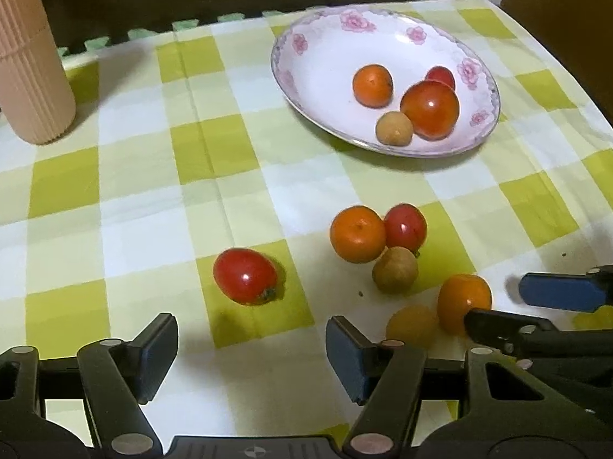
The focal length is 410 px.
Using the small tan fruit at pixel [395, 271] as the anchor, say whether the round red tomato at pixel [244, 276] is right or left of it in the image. Left
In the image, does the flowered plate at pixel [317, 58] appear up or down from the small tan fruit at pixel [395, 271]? Up
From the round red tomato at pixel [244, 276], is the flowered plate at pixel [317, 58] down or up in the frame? Up
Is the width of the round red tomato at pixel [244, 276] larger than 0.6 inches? Yes
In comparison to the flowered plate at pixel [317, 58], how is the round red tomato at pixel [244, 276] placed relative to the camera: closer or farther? Closer
